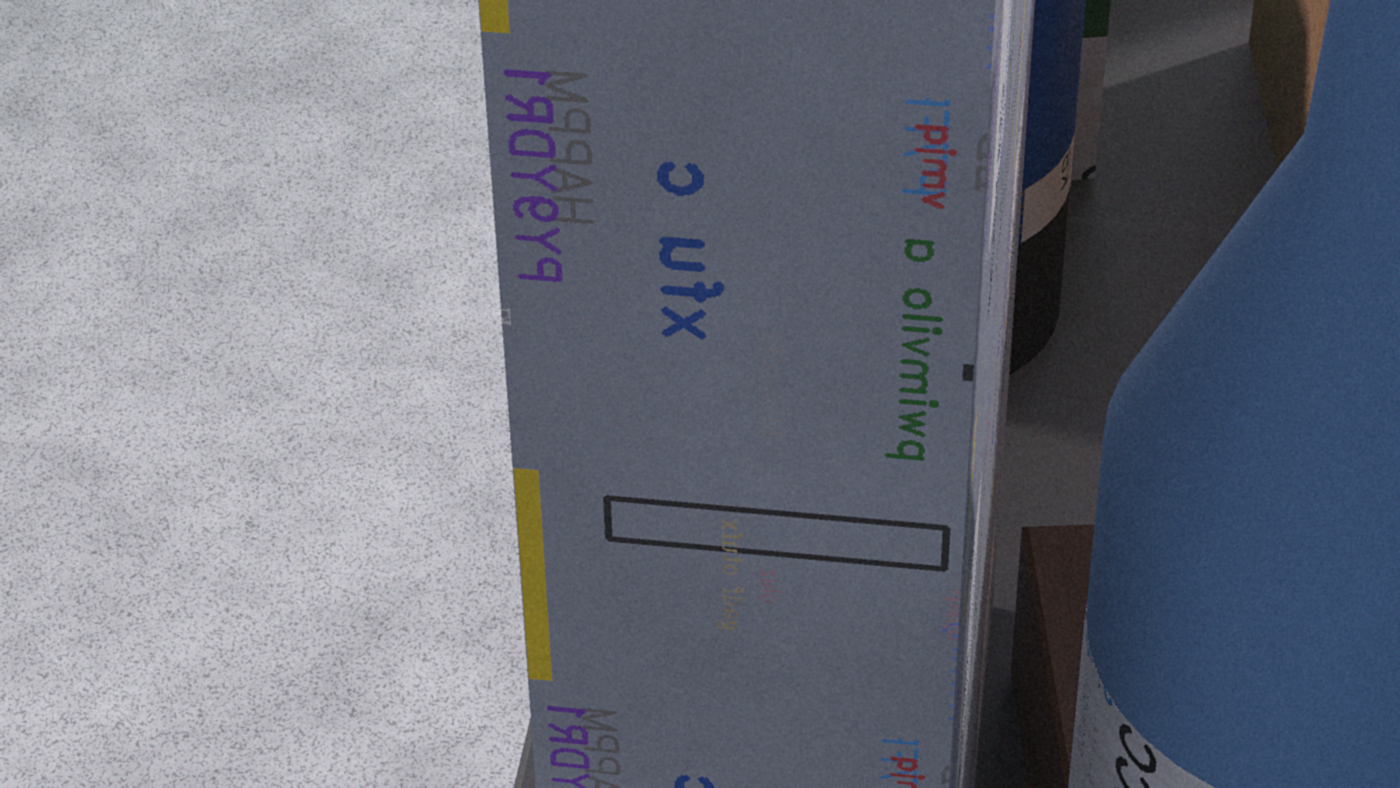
Query: Please tell me the depth of the spot at <667, 464> as seen from the camera. (Unit: millimetres)
Result: 386 millimeters.
Query: What depth does the camera see the spot at <468, 594> at? (Unit: millimetres)
Result: 1702 millimeters.
Query: How far into the scene is the spot at <843, 235>, counting from the camera? (Unit: millimetres)
Result: 358 millimeters.
Query: Now find how far the spot at <207, 160> is from the spot at <1296, 535>. (Unit: millimetres)
Result: 1686 millimeters.
Query: Using depth, how far is the spot at <843, 235> from the spot at <468, 594>? (Unit: millimetres)
Result: 1358 millimeters.
Query: Seen from the camera, which is farther off, the spot at <207, 160> or the spot at <1218, 442>?
Result: The spot at <207, 160>.
Query: how far between the spot at <1040, 255> and the spot at <667, 464>
(Unit: millimetres)
Result: 336 millimeters.
Query: What is the distance between the camera and the spot at <1040, 255>? (Unit: millimetres)
Result: 709 millimeters.
